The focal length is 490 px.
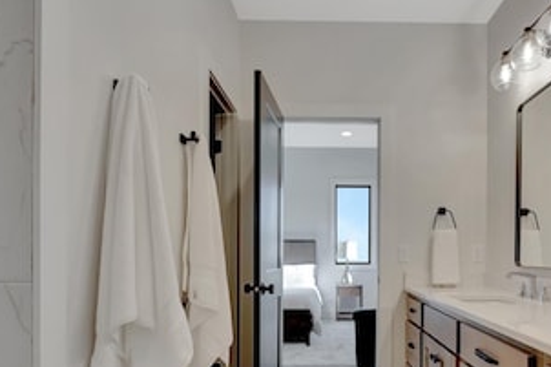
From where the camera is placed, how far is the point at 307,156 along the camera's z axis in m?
7.92

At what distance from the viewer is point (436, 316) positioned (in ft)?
7.36

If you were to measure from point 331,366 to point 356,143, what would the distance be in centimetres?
387

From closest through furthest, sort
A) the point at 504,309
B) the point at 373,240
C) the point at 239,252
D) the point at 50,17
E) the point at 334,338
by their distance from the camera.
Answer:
the point at 50,17
the point at 504,309
the point at 239,252
the point at 334,338
the point at 373,240

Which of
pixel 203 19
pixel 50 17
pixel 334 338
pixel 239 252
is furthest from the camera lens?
pixel 334 338

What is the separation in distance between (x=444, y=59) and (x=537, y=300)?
181 centimetres

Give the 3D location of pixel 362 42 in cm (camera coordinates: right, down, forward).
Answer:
(62, -93, 342)

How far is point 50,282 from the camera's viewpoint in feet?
3.52

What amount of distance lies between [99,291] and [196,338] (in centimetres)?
97

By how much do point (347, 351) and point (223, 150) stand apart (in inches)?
118

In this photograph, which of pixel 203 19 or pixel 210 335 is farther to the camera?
pixel 203 19

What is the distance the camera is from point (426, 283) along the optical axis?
10.2 feet

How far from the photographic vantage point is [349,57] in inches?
135

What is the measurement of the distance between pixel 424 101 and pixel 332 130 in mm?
3403

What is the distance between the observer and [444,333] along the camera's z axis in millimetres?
2090

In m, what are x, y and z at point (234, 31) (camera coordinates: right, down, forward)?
(-0.23, -0.95, 3.39)

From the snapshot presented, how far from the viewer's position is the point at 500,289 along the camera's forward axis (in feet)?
9.15

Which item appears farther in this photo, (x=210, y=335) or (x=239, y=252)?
(x=239, y=252)

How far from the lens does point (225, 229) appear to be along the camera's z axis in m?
3.18

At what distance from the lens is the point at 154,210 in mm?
1425

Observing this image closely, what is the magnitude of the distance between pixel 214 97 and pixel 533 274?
2.04 meters

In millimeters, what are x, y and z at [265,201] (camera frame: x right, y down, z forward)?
(-35, 113, 2664)
